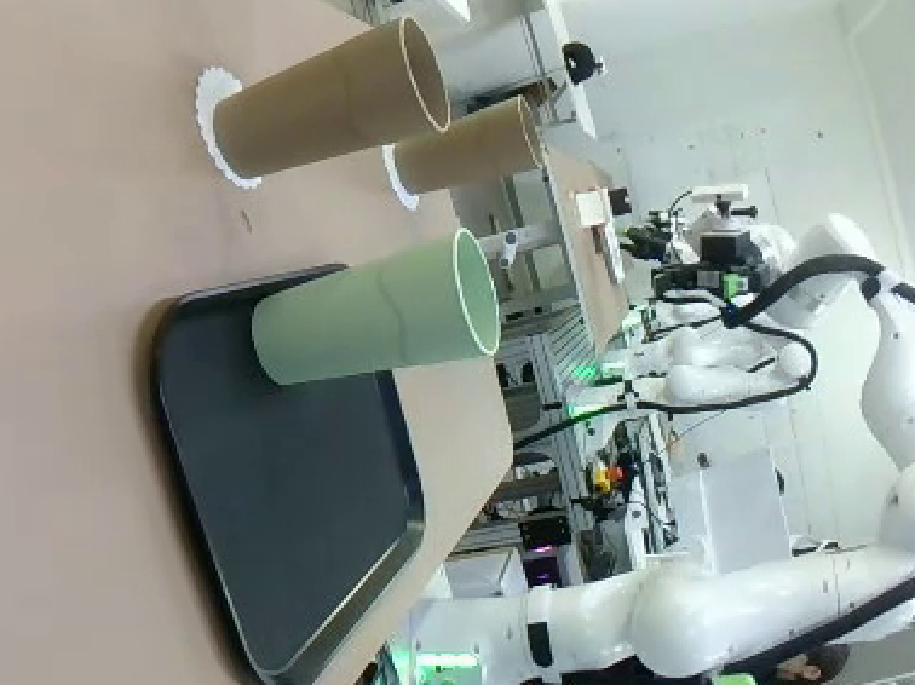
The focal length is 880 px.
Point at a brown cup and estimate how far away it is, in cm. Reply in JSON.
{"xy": [373, 90], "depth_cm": 55.9}
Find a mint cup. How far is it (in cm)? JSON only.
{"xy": [410, 308], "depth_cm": 55.2}
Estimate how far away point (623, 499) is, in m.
2.70
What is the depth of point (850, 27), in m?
4.56
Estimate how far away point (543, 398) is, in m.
2.51
